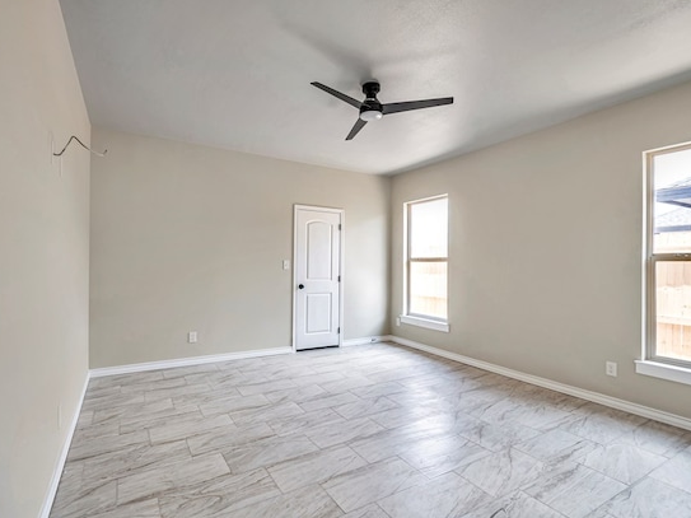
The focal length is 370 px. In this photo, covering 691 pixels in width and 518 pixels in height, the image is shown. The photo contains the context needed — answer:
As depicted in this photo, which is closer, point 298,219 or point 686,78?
point 686,78

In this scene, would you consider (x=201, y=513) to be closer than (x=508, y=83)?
Yes

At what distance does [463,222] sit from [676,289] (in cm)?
216

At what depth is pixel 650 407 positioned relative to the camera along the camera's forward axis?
3.16 metres

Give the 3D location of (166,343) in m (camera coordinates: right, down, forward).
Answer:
(-2.05, 0.96, 4.16)

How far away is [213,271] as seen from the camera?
14.6ft

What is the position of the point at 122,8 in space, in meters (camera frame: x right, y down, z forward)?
(-1.27, -1.42, 2.07)

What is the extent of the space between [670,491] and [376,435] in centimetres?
167

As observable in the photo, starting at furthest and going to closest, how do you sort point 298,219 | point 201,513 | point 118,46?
1. point 298,219
2. point 118,46
3. point 201,513

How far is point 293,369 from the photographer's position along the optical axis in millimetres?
4263

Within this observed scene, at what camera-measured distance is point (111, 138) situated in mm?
3892

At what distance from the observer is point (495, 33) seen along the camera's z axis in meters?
2.35

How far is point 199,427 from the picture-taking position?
9.08 ft

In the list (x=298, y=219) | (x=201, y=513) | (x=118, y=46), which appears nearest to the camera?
(x=201, y=513)

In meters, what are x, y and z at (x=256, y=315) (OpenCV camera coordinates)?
(-1.15, 0.72, 4.75)

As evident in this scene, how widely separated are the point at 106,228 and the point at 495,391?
431 cm

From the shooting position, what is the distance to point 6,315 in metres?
1.23

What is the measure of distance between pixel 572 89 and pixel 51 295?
12.8 feet

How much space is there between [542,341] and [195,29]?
4.07m

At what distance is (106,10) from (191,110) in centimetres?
133

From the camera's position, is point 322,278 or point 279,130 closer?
point 279,130

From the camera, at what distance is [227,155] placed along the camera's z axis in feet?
15.0

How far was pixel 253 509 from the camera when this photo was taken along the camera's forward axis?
1.89 meters
